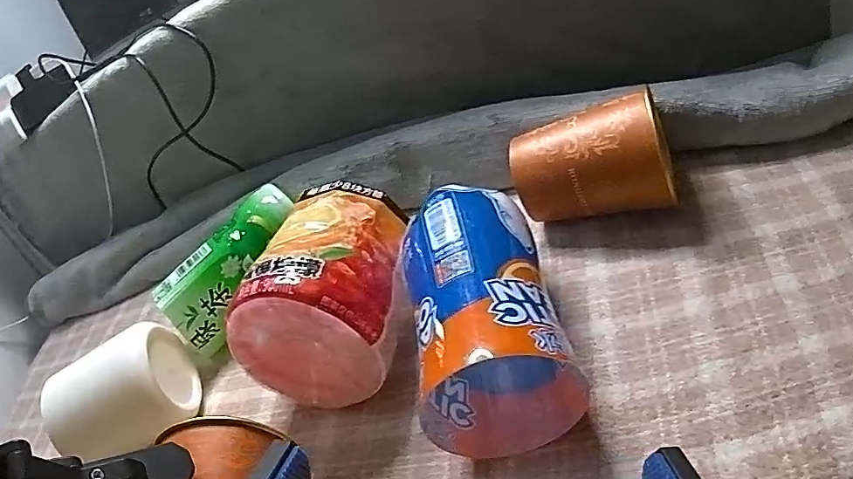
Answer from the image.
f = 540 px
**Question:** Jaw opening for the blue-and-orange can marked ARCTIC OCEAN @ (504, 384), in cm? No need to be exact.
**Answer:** ~5cm

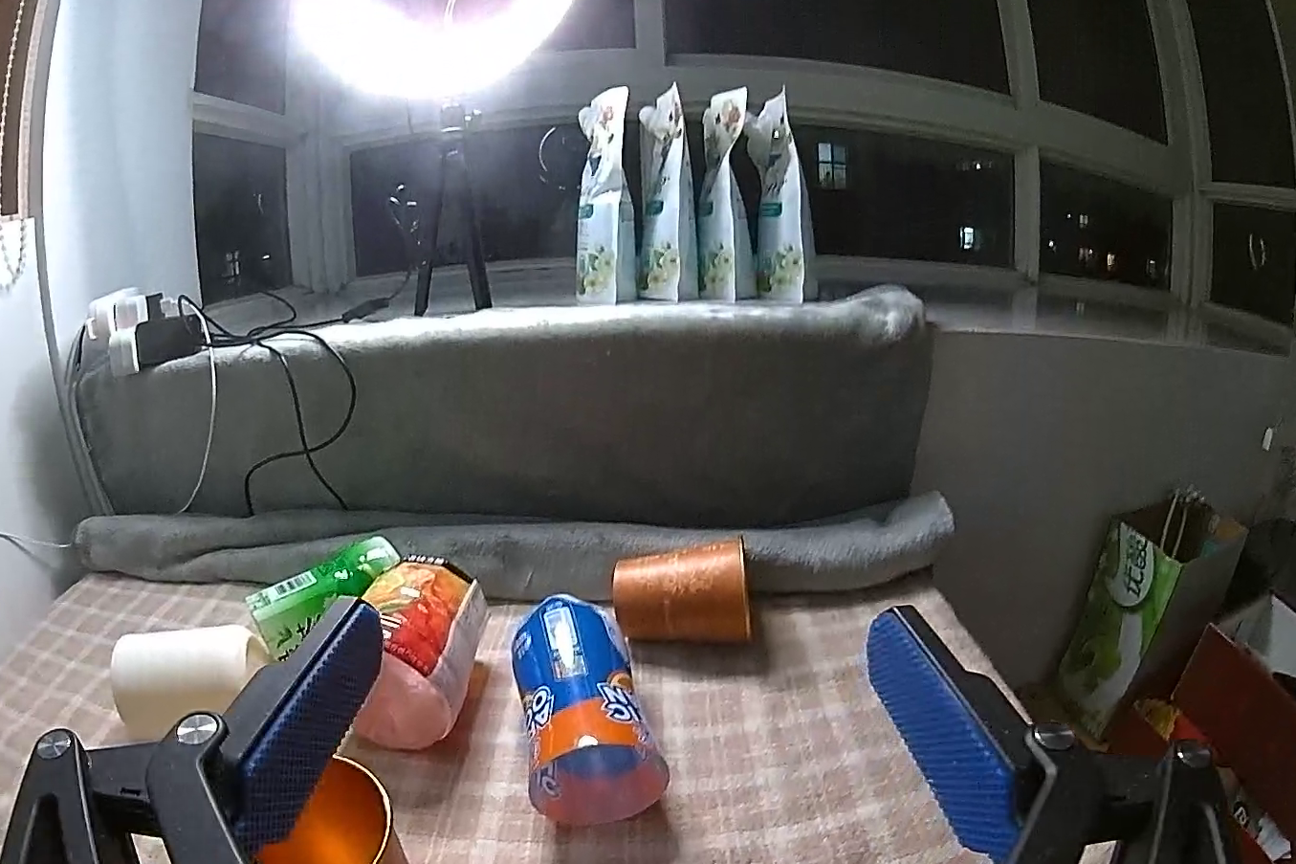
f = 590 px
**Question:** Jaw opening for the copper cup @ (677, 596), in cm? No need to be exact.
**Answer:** ~6cm

